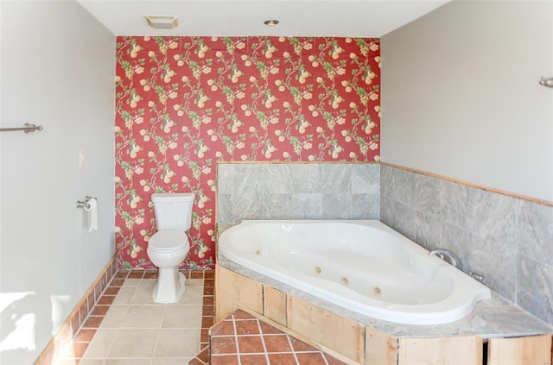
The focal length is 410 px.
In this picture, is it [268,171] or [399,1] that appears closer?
[399,1]

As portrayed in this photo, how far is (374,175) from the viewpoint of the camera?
4.00 meters

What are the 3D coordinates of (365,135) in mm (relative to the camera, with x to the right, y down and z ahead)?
(868, -457, 3990)

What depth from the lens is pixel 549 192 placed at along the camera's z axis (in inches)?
77.3

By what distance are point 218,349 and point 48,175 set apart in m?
1.40

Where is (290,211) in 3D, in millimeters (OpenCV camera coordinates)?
(139, 287, 3979)

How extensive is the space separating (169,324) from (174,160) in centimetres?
157

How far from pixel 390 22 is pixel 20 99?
2738 millimetres

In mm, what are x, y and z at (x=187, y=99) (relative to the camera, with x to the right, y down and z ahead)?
(-842, -789, 3873)

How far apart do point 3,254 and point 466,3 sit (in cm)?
295

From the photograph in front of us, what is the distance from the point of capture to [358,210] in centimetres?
401

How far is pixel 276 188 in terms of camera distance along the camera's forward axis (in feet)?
13.0

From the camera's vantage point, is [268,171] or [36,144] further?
[268,171]

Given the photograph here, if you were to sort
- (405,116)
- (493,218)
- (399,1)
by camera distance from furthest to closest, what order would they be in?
(405,116), (399,1), (493,218)

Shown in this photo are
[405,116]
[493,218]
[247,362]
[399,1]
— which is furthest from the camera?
[405,116]

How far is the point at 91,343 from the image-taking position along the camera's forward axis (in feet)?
8.83

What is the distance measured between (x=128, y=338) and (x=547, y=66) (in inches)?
116

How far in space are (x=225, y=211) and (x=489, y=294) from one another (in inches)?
94.4

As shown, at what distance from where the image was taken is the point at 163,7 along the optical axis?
2.98 metres

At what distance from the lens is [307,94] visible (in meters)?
3.91

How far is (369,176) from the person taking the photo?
400 centimetres

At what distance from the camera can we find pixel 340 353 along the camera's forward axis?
2.04 metres

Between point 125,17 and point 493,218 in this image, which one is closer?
point 493,218
